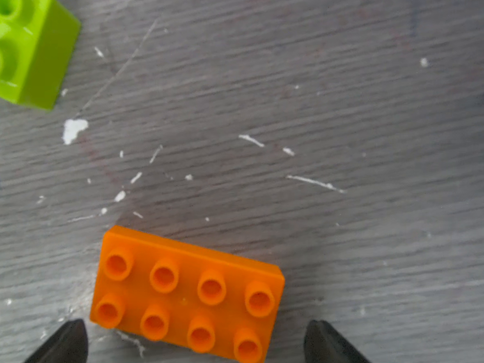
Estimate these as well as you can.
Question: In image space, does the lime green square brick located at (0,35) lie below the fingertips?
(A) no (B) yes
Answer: (A)

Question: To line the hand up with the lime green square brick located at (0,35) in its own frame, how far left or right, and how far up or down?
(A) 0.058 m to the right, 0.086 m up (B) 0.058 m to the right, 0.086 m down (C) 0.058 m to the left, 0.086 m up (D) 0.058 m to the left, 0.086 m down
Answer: (C)

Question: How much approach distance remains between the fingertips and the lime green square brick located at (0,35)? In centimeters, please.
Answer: 2.3 cm

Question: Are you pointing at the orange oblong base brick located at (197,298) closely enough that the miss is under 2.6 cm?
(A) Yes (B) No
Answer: (A)

